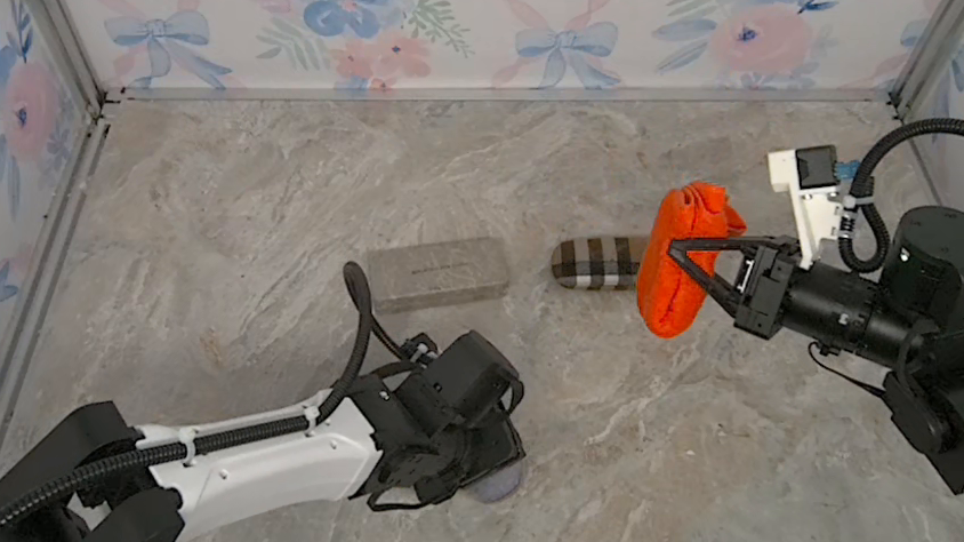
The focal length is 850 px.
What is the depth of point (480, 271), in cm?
101.4
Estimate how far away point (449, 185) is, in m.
1.135
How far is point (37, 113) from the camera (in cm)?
113.5
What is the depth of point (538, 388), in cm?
95.1
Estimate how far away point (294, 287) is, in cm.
103.6
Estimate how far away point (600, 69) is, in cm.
124.4
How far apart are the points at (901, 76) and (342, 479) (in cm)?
104.6
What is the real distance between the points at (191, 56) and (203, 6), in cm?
9.6
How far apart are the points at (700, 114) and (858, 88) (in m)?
0.260
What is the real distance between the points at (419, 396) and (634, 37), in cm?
69.2
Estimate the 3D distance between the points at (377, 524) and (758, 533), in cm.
38.4
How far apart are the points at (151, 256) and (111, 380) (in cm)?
16.4
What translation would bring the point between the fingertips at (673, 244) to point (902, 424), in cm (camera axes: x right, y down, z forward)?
11.7, 11.1, -13.9
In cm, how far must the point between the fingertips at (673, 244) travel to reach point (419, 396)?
24.3
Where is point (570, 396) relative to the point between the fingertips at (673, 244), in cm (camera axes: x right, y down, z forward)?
-5.1, 18.6, 24.1
